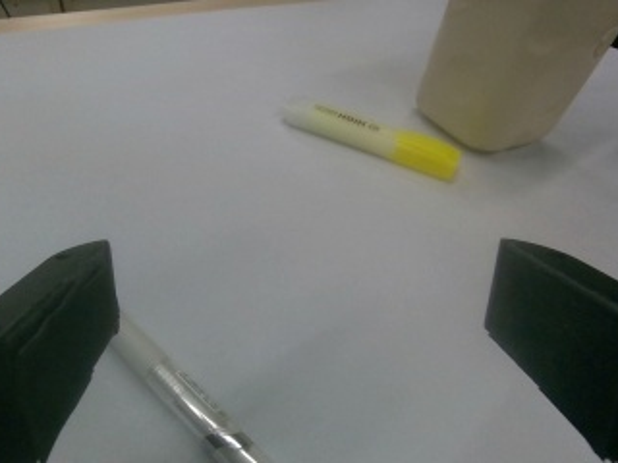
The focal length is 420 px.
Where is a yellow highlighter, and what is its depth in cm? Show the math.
Pixel: (416, 149)
Edge pixels: (287, 104), (456, 165)
Apparent span = √((456 − 287)² + (165 − 104)²) = 180 px
Physical span ≈ 11.7 cm
Distance from the camera = focal length × physical span / apparent span = 420 × 11.7 / 180 = 27.3 cm
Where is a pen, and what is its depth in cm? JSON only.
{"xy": [201, 419], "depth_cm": 14.7}
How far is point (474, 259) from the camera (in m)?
0.219
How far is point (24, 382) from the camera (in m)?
0.062
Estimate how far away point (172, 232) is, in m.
0.212
